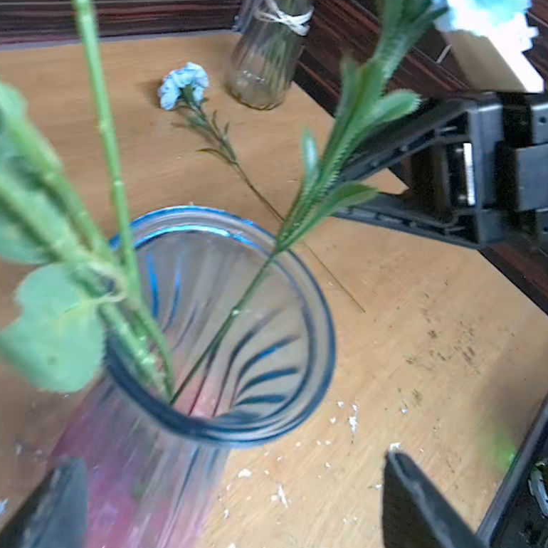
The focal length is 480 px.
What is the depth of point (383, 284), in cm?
56.9
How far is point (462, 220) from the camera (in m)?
0.23
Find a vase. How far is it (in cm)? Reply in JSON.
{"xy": [266, 53], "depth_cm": 70.5}
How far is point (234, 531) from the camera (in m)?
0.34
